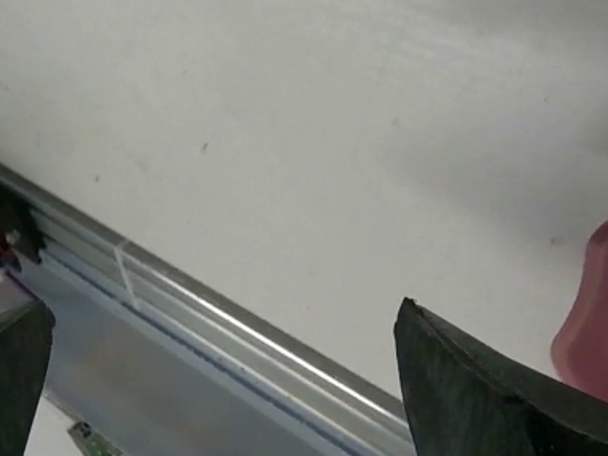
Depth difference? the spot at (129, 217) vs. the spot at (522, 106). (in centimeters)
Approximately 19.0 cm.
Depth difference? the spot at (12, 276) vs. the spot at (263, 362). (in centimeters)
Approximately 22.0 cm.
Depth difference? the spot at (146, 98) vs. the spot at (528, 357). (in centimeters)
Approximately 4.1 cm.
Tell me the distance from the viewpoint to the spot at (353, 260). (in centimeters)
Approximately 26.2 cm.
